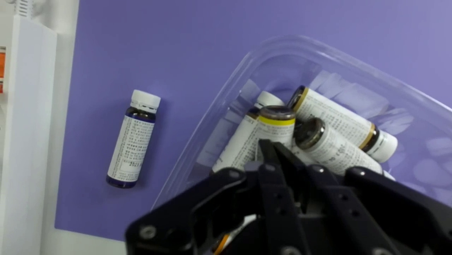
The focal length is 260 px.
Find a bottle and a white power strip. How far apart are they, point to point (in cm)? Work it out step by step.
Bottle: pixel (138, 121), depth ≈ 20.2 cm
White power strip: pixel (27, 38), depth ≈ 20.7 cm
Offset across the image ≈ 11.3 cm
Depth offset = 20.7 − 20.2 = 0.5 cm
Straight-line distance = √(offset across the image² + depth offset²) = √(11.3² + 0.5²) = 11.3 cm
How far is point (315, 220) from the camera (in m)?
0.094
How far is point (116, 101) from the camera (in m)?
0.229
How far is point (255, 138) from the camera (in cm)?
18.7
